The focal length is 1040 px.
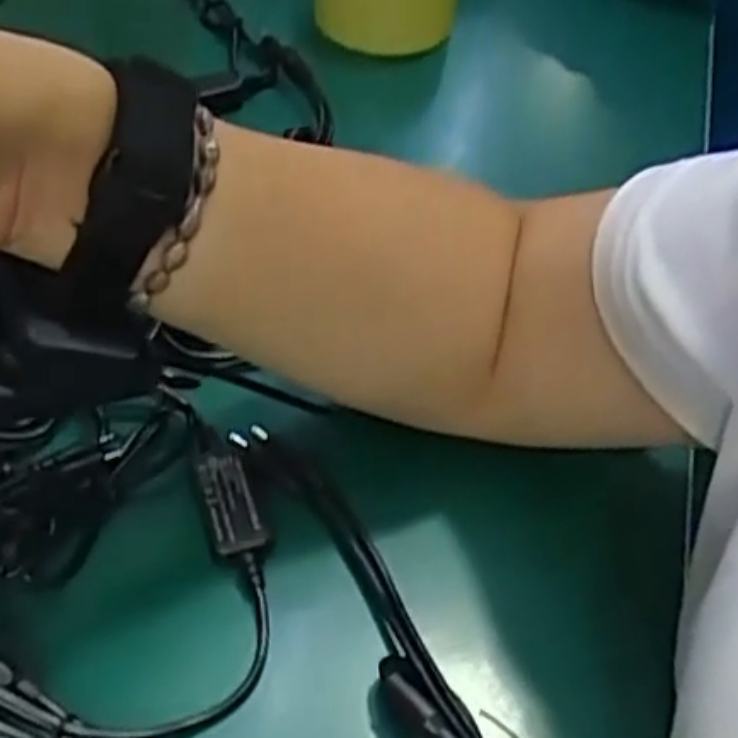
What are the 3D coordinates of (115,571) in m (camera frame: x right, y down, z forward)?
(-0.090, 0.072, 0.366)

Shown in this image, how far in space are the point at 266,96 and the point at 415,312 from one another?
23.9 cm

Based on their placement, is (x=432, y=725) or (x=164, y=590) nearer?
(x=432, y=725)

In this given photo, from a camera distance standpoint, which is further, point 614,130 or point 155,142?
point 614,130

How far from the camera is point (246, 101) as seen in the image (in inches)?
20.83

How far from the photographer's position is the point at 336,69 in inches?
22.17

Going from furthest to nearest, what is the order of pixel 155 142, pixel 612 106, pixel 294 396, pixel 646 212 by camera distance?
pixel 612 106
pixel 294 396
pixel 646 212
pixel 155 142

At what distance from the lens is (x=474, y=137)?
64.7 cm

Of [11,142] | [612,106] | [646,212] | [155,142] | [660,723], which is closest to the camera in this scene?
[11,142]

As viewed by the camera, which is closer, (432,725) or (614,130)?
(432,725)

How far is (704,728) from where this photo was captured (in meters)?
0.248

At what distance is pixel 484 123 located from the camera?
648 mm

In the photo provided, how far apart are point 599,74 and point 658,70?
0.059 metres

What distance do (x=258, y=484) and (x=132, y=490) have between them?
0.047m

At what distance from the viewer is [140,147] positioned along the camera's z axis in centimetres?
26.0

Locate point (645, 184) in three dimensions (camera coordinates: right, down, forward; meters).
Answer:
(0.082, -0.055, 0.315)

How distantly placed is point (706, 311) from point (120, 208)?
0.154m

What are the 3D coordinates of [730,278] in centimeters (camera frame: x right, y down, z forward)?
(9.2, -2.3, 27.1)

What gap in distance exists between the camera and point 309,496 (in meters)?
0.384

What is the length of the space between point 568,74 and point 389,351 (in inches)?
15.39

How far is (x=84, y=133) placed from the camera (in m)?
0.245

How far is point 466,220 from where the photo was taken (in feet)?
1.154

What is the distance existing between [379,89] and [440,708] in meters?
0.369
